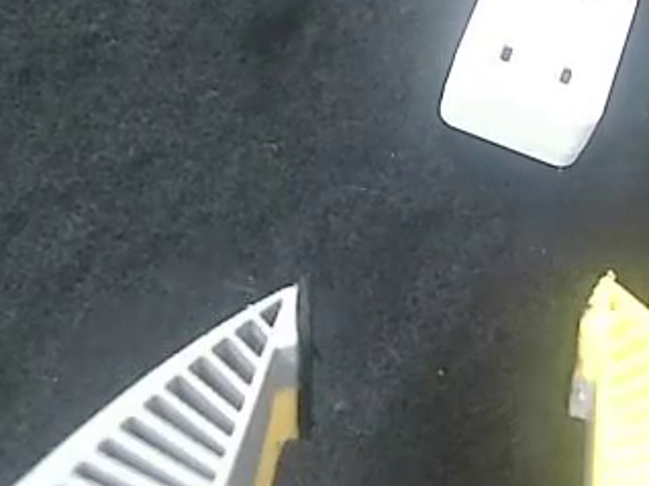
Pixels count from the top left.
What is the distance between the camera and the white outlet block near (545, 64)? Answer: Depth: 17.0 cm.
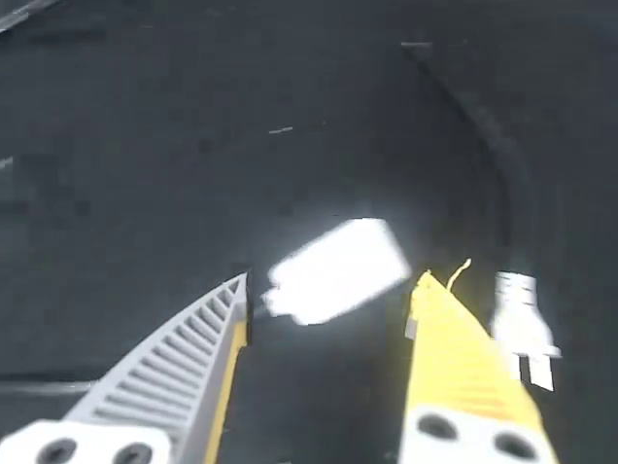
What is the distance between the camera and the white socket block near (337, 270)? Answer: Depth: 21.6 cm.
